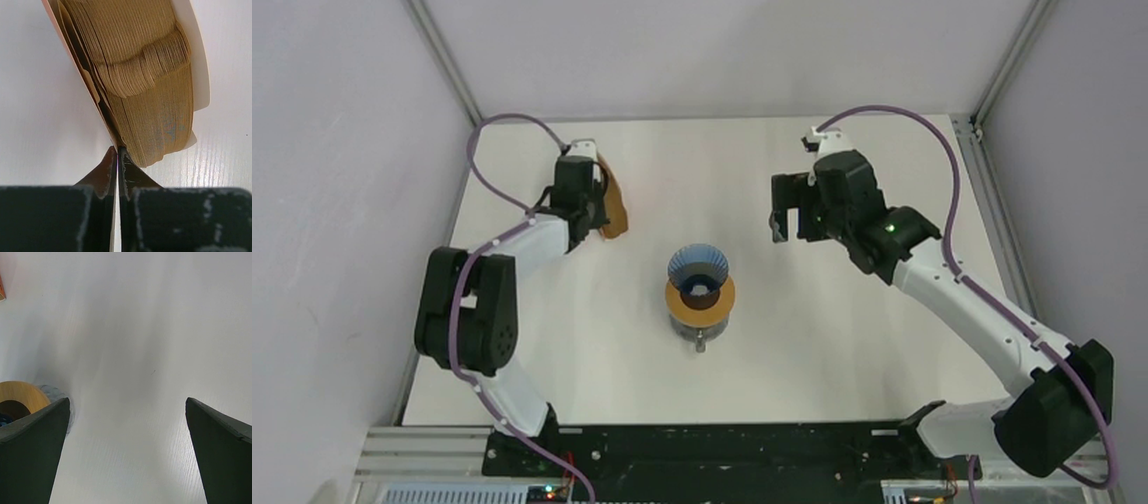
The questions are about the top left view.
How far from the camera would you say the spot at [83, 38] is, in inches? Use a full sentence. From the lens, the spot at [83, 38] is about 4 inches away.
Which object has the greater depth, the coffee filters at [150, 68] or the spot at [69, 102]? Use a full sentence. Comparing the coffee filters at [150, 68] with the spot at [69, 102], the object at greater depth is the spot at [69, 102].
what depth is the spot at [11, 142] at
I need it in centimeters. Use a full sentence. The distance between the lens and the spot at [11, 142] is 21 centimeters.
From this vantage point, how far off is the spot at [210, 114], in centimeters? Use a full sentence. In camera coordinates, the spot at [210, 114] has a depth of 21 centimeters.
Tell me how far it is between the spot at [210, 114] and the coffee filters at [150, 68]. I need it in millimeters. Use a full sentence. Measured in 3D, the distance from the spot at [210, 114] to the coffee filters at [150, 68] is 131 millimeters.
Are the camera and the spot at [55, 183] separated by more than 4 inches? Yes.
